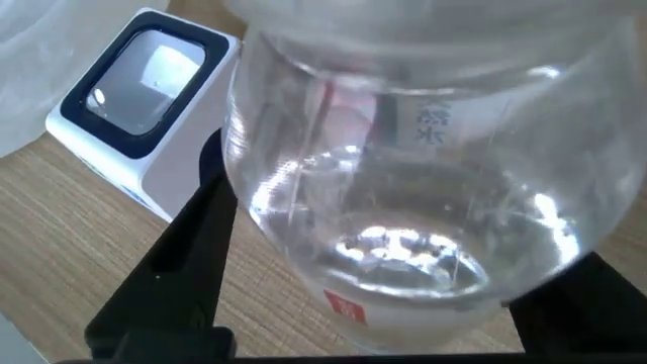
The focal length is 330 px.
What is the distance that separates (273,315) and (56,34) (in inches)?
10.63

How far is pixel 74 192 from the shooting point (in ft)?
0.751

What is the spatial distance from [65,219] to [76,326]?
7.2cm

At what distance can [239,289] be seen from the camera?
0.188m

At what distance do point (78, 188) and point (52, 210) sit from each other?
0.021 m

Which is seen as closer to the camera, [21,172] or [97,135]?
[97,135]

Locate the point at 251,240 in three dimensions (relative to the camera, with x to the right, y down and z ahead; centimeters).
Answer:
(-4.1, 3.5, 19.9)

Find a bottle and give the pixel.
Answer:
(404, 192)

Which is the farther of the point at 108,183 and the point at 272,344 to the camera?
the point at 108,183

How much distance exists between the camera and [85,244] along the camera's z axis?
21.1cm

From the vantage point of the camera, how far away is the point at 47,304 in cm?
19.7

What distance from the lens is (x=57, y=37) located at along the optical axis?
0.257 m

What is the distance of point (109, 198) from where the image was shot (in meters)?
0.223

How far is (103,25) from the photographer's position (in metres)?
0.277

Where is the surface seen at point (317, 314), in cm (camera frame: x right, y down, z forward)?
(-0.1, 7.2, 17.7)

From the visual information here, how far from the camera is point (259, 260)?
19.4 centimetres

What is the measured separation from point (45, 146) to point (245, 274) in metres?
0.191
